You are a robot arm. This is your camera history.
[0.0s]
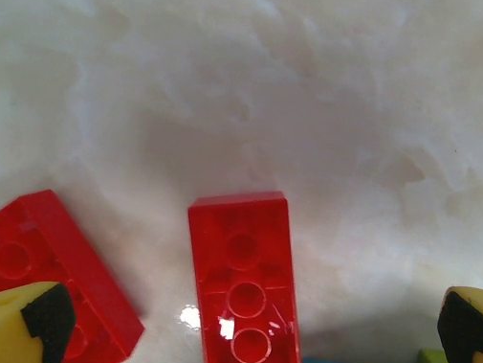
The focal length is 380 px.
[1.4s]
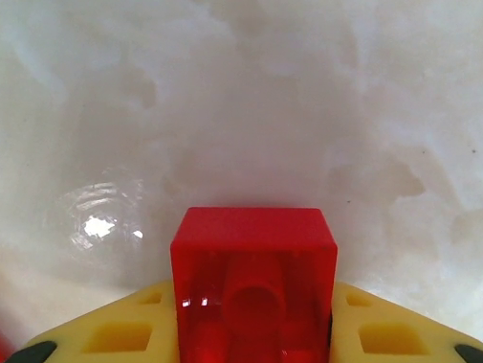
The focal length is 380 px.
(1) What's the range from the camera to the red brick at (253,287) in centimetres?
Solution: 7 centimetres
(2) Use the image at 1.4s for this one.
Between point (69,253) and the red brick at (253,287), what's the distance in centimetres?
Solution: 6 centimetres
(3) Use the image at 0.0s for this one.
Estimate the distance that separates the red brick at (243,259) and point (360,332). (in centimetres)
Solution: 6 centimetres
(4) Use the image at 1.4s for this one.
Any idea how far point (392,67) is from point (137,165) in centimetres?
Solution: 6 centimetres
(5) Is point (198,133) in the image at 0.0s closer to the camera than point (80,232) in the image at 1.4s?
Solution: no
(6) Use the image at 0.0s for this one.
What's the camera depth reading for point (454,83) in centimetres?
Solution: 13 centimetres
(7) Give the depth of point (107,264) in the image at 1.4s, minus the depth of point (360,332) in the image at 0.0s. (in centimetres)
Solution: -5 centimetres
